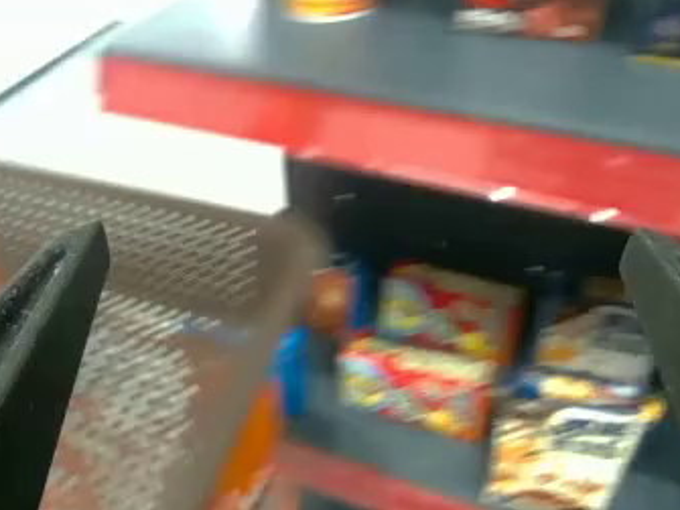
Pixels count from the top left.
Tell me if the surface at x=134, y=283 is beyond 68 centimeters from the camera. No
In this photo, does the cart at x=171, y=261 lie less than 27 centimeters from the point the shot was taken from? No
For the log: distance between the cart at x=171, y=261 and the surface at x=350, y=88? 15.0 centimeters
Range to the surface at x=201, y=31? 45.9 centimeters
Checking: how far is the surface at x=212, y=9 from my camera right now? 48.4 centimeters
